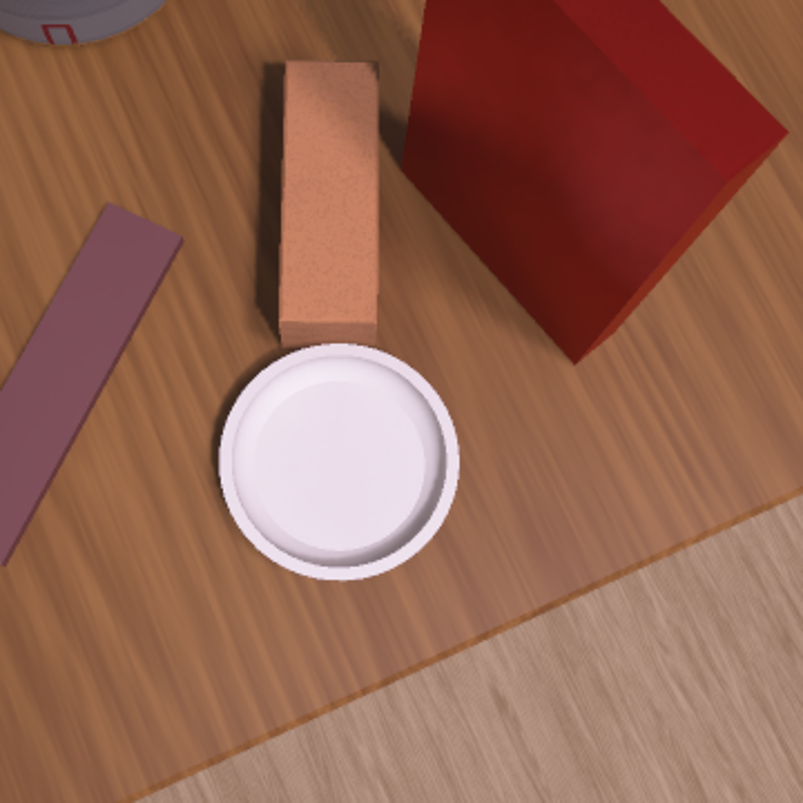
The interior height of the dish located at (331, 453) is 0.8 centimeters.
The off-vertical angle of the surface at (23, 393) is 90°.
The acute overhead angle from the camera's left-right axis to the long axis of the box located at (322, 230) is 90°.
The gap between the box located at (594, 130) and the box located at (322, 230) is 0.7 centimeters.
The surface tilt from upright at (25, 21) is 0°.
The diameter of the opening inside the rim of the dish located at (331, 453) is 5.5 centimeters.
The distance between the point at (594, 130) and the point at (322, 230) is 8.9 centimeters.
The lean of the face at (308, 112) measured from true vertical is 90°.
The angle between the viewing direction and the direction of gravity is 14°.
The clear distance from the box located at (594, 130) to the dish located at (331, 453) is 3.6 centimeters.
